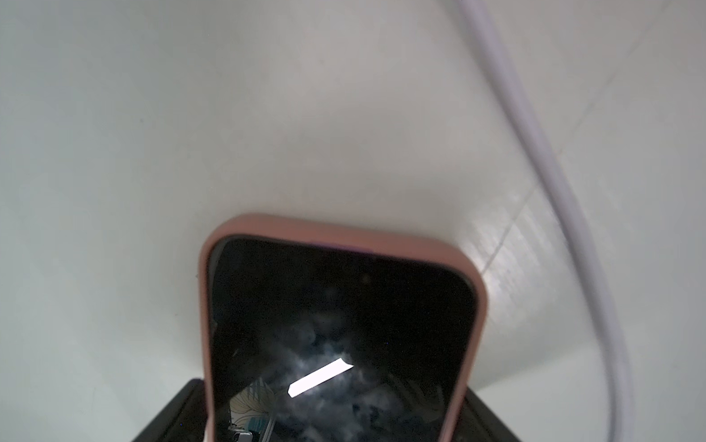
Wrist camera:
Question: Give the 3D distance separating the spot at (466, 15) and the spot at (144, 435).
(A) 0.114 m
(B) 0.235 m
Answer: A

Question: How far is the spot at (347, 4) from the spot at (192, 62)?
(A) 0.039 m
(B) 0.085 m
(C) 0.018 m
Answer: A

Question: Tell me the distance between the spot at (457, 116) and the spot at (256, 27).
(A) 0.095 m
(B) 0.027 m
(C) 0.051 m
Answer: C

Question: Camera-to-spot at (144, 435) range?
(A) 0.141 m
(B) 0.066 m
Answer: B

Question: What's the camera depth reading for the spot at (192, 62)?
(A) 0.033 m
(B) 0.313 m
(C) 0.148 m
(D) 0.070 m
Answer: D

Question: The spot at (347, 4) — depth?
(A) 0.066 m
(B) 0.145 m
(C) 0.684 m
(D) 0.315 m
Answer: A

Question: Tell me how far into the scene the spot at (457, 116) sits, measured from the camera.
(A) 0.074 m
(B) 0.034 m
(C) 0.162 m
(D) 0.356 m
Answer: A

